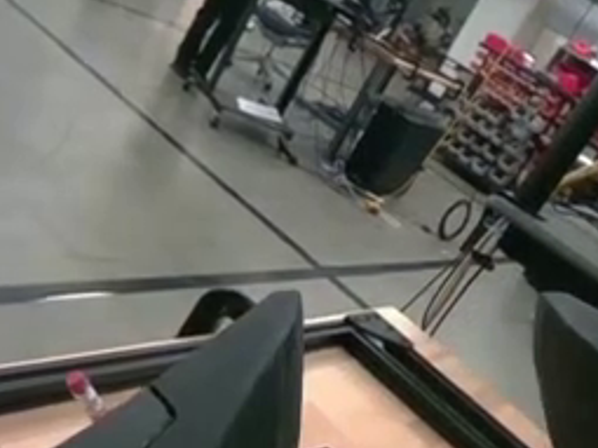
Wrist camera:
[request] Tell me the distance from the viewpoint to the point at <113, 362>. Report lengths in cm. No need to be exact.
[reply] approximately 54 centimeters
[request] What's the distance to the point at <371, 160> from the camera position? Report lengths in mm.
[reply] approximately 4365 millimeters
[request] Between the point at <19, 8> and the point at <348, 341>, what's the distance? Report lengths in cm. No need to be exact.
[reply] approximately 418 centimeters
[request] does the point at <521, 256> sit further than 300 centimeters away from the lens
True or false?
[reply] false
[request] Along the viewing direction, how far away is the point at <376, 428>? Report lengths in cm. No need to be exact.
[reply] approximately 66 centimeters
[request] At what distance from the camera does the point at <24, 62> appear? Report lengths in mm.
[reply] approximately 3625 millimeters
